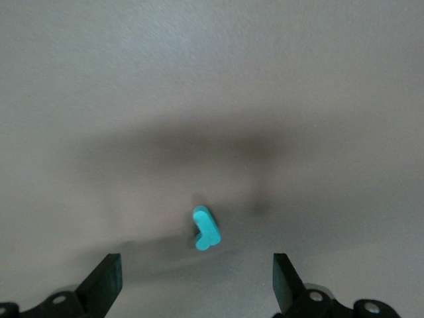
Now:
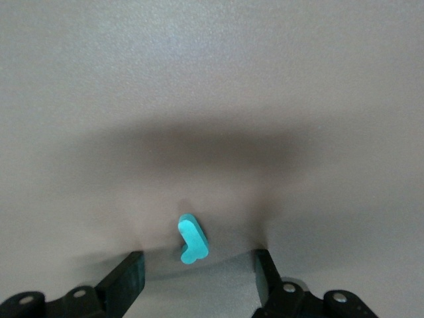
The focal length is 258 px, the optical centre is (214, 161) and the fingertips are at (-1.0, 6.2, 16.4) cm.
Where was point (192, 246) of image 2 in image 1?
[205, 233]
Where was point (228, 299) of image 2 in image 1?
[238, 282]
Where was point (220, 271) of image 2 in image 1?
[231, 257]
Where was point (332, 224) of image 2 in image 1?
[330, 211]
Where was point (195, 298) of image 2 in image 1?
[209, 282]
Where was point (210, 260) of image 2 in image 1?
[221, 247]
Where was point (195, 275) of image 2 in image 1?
[208, 261]
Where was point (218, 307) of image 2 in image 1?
[229, 290]
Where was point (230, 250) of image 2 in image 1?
[239, 237]
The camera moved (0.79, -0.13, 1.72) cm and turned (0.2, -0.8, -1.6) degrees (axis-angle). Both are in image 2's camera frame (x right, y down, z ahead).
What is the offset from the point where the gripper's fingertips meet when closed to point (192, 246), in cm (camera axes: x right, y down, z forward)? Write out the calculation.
In image 1: (205, 233)
Lens distortion: small
With the camera's turn undone = (205, 233) rotated by (-0.2, 0.8, 1.6) degrees = (207, 234)
Parallax in x = 207 - 192 = 15 px
Pixels from centre = 207 - 214 = -7 px
Depth = (focal length * move right - pixels from centre * move ahead) / parallax = (258 * 0.79 - (-7) * 1.72) / 15 = (203.82 - (-12.04)) / 15 = 215.86 / 15 = 14.4 cm
Right of the camera = (x - centre x) * depth / focal length = (192 - 214) * 14.4 / 258 = -1.2 cm
Down from the camera = (y - centre y) * depth / focal length = (246 - 161) * 14.4 / 258 = 4.7 cm
Offset = (right, down, depth) - fingertips = (-1.2, 4.7, 14.4) - (-1.0, 6.2, 16.4) = (-0.2, -1.5, -2.0) cm
Between the fingers? maybe
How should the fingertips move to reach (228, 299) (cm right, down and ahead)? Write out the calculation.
In image 1: (238, 282)
Lens distortion: small
With the camera's turn undone = (238, 282) rotated by (-0.2, 0.8, 1.6) degrees = (238, 284)
Parallax in y = 284 - 299 = -15 px
Pixels from centre = 284 - 161 = 123 px
Depth = (focal length * move down - pixels from centre * move ahead) / parallax = (258 * (-0.13) - 123 * 1.72) / (-15) = (-33.54 - 211.56) / (-15) = -245.1 / (-15) = 16.3 cm
Right of the camera = (x - centre x) * depth / focal length = (228 - 214) * 16.3 / 258 = 0.9 cm
Down from the camera = (y - centre y) * depth / focal length = (299 - 161) * 16.3 / 258 = 8.7 cm
Offset = (right, down, depth) - fingertips = (0.9, 8.7, 16.3) - (-1.0, 6.2, 16.4) = (1.9, 2.5, -0.1) cm
Between the fingers? no
